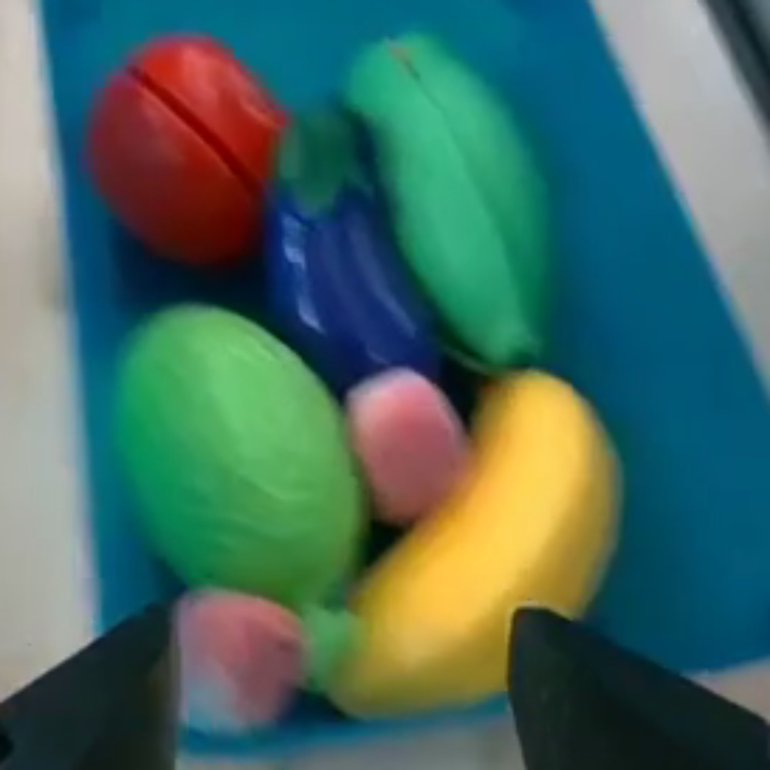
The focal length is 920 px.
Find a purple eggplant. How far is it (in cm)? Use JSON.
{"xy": [348, 306], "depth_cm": 20.8}
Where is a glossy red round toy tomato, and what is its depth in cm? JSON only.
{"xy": [184, 128], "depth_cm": 21.0}
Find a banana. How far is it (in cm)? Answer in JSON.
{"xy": [511, 548], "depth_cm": 18.6}
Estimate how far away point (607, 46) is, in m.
0.212
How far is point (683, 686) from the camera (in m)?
0.082
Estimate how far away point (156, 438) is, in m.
0.185
